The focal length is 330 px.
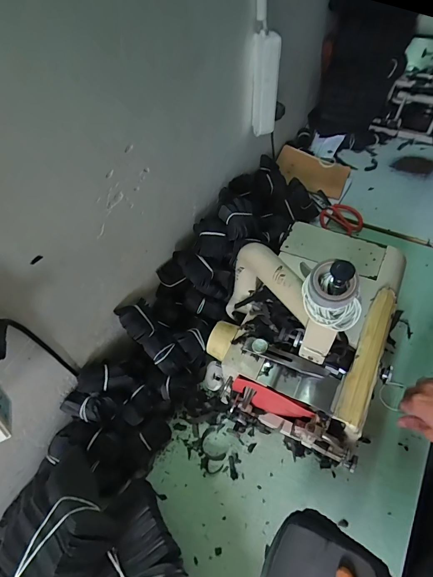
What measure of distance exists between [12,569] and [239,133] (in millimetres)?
795

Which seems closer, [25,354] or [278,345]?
[25,354]

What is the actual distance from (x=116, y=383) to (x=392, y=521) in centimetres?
46.8

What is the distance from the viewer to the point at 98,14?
463 mm

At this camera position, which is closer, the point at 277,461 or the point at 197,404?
the point at 277,461

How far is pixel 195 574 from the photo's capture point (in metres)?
0.470

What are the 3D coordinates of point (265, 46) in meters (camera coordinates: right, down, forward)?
(0.085, -0.419, 0.569)

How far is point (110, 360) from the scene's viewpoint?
0.603 meters

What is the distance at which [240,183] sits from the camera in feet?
2.491

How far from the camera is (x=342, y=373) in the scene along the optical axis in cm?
48.3

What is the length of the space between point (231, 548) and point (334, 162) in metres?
0.883

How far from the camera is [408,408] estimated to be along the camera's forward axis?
473 millimetres

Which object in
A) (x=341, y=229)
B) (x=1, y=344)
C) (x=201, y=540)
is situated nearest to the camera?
(x=1, y=344)

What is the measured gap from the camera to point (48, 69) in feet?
1.698

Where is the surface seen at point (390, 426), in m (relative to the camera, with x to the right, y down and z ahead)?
(0.292, 0.232, 0.554)

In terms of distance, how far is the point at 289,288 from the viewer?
0.430m

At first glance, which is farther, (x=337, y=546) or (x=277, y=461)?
(x=277, y=461)

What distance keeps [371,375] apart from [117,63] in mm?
597

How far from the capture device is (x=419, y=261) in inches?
28.42

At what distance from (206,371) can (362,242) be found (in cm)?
37.7

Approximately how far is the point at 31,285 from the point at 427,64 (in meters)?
0.942

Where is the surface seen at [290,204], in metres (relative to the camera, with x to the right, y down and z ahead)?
(0.180, -0.204, 0.798)

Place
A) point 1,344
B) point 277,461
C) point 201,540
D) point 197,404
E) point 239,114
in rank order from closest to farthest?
point 1,344 < point 201,540 < point 277,461 < point 197,404 < point 239,114
